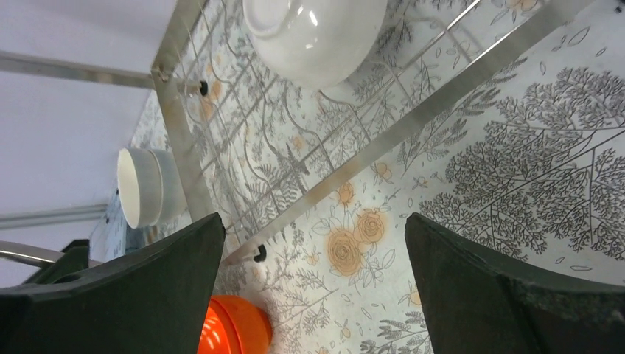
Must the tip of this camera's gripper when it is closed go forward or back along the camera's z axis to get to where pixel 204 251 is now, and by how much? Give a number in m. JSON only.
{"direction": "back", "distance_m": 0.025}

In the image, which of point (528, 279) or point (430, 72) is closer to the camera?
point (528, 279)

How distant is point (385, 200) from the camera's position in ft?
0.87

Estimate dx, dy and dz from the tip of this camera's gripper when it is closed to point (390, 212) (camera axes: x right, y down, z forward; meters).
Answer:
(0.063, 0.008, 0.113)

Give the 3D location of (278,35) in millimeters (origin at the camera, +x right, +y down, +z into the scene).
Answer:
(-24, -92, 200)

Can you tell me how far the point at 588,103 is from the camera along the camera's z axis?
17.3 centimetres

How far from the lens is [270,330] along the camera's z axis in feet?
1.24

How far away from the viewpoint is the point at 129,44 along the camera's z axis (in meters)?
0.54

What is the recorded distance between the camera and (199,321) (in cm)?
11.9

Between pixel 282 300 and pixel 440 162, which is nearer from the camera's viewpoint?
pixel 440 162

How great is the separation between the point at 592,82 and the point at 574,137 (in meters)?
0.03

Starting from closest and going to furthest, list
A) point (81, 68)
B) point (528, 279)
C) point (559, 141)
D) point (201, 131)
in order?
point (528, 279) → point (559, 141) → point (81, 68) → point (201, 131)

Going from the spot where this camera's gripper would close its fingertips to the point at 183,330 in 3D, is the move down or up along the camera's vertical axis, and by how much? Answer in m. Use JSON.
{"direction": "down", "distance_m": 0.031}

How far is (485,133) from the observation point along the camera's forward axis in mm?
209

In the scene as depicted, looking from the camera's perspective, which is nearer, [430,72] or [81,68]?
[430,72]

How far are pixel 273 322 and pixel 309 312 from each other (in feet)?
0.24

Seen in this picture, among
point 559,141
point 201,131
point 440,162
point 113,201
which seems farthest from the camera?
point 113,201

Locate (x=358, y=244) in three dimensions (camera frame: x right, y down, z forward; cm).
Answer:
(3.9, 5.7, 28.7)

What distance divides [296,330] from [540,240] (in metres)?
0.26

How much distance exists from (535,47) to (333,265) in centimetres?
23.2

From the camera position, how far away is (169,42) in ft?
1.32

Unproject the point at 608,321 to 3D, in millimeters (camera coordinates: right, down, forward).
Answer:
(45, 22, 49)

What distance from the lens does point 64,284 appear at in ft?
0.23

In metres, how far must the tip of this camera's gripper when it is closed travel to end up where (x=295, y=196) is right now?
0.20

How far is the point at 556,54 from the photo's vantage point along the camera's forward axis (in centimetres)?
18.1

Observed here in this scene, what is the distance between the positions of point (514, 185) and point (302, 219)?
0.657 feet

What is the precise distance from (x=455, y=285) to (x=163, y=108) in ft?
1.33
